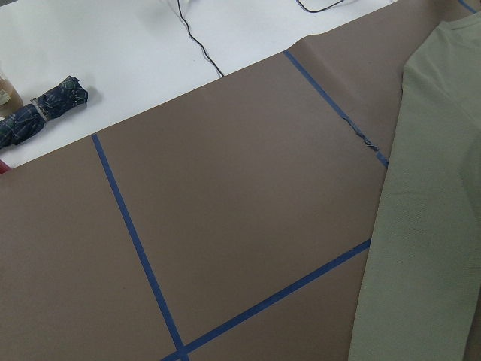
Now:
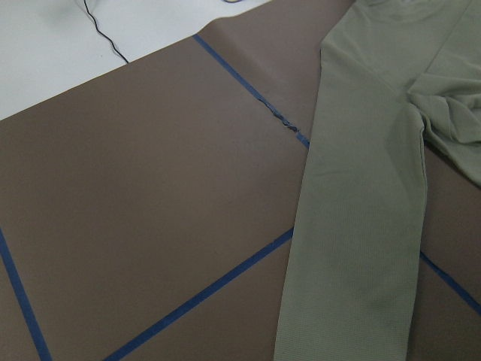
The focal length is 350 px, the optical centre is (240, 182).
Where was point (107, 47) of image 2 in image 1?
[198, 52]
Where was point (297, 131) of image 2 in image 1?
[378, 150]
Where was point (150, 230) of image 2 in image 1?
[248, 228]
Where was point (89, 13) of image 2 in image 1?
[181, 16]
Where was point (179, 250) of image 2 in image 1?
[272, 248]
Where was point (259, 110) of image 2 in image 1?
[343, 128]
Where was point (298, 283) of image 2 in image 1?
[373, 286]
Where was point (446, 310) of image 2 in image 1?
out of view
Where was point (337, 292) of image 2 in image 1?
[406, 298]
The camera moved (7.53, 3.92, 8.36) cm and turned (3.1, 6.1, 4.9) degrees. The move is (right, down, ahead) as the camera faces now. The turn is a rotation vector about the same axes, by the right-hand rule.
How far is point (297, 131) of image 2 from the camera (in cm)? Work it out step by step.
In image 1: (378, 150)
Lens distortion: small
Corrected for the turn = (378, 150) rotated by (-3.1, -6.1, -4.9) degrees = (334, 160)
Parallax in x = 334 - 297 = 37 px
Pixels from centre = 334 - 240 = 94 px
Depth = (focal length · move right - pixels from centre · move ahead) / parallax = (350 · 7.53 - 94 · 8.36) / 37 = (2635.5 - 785.84) / 37 = 1849.66 / 37 = 50.0 cm
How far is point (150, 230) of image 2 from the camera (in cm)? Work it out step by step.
In image 1: (248, 228)
Lens distortion: small
Corrected for the turn = (248, 228) rotated by (-3.1, -6.1, -4.9) degrees = (215, 248)
Parallax in x = 215 - 150 = 65 px
Pixels from centre = 215 - 240 = -25 px
Depth = (focal length · move right - pixels from centre · move ahead) / parallax = (350 · 7.53 - (-25) · 8.36) / 65 = (2635.5 - (-209)) / 65 = 2844.5 / 65 = 43.8 cm
